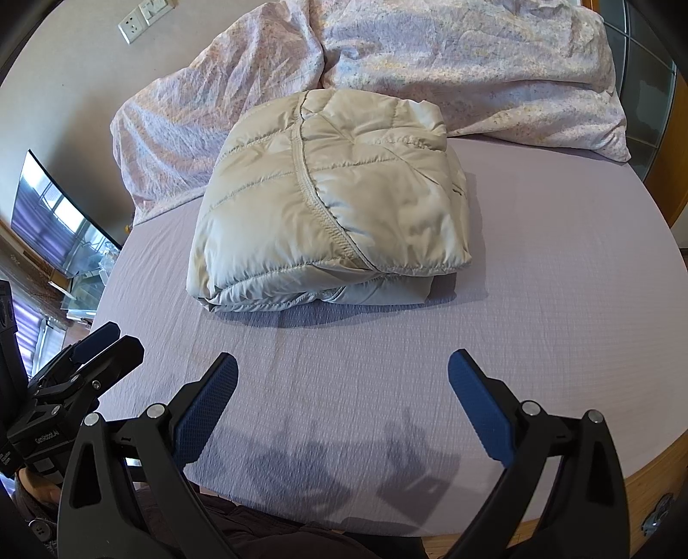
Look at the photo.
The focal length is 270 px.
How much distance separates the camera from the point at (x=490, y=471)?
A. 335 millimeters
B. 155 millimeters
B
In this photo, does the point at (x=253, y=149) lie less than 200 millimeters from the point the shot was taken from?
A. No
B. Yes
A
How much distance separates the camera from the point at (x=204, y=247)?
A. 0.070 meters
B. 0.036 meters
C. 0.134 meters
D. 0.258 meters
D
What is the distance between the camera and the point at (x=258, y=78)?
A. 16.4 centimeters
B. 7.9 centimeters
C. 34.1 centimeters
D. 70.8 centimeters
C
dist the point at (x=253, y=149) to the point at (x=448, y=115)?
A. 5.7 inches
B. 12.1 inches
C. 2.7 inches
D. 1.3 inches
B
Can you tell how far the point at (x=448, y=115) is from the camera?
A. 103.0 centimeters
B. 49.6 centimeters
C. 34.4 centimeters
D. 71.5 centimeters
C
